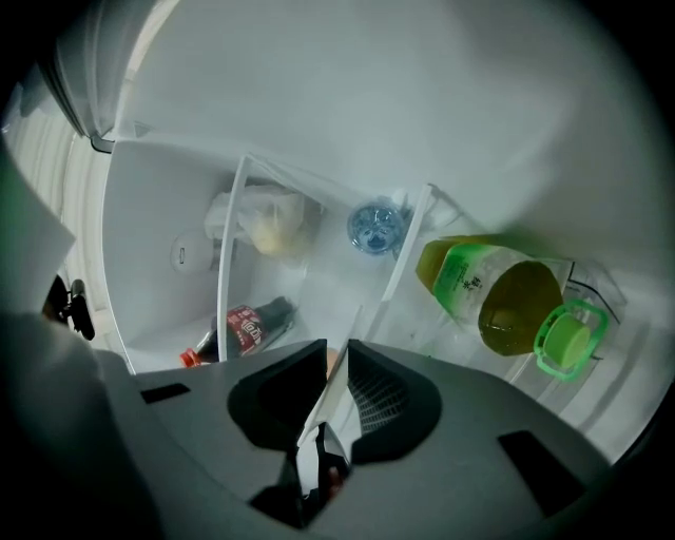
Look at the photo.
When the spot at column 409, row 158 and the spot at column 458, row 233 are compared by camera distance, the farther is the spot at column 458, row 233.
The spot at column 206, row 357 lies at roughly 22 centimeters from the camera.
Looking through the camera, the spot at column 310, row 174 is about 19 centimeters away.
The scene depth at the spot at column 252, row 284 is 49 centimeters.
The spot at column 474, row 225 has a depth from the camera of 15 centimeters.
The 3D distance between the spot at column 310, row 174 and the spot at column 458, row 233 comes to 22 centimeters.
The distance of the spot at column 252, row 284 from the spot at column 206, row 357 is about 29 centimeters.
The camera's distance to the spot at column 316, row 188 comes out to 25 centimeters.
